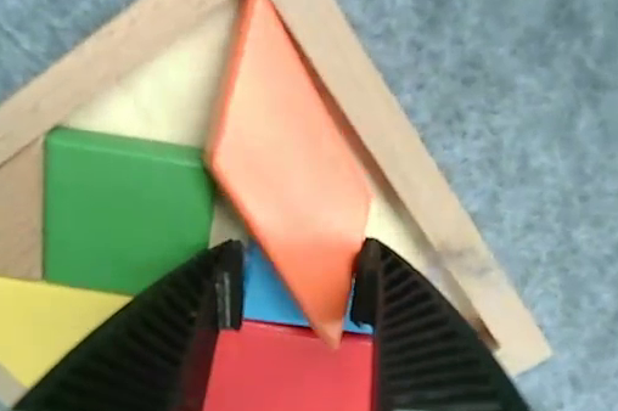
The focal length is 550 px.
The real width of the green square is roughly 0.035 m.
The green square at (123, 210) lies at a distance from the square wooden tray at (381, 118) of about 0.057 m.
The camera sees the square wooden tray at a depth of 0.110 m.
In this image, the depth of the green square is roughly 0.115 m.
The yellow triangle appears at a camera distance of 0.125 m.
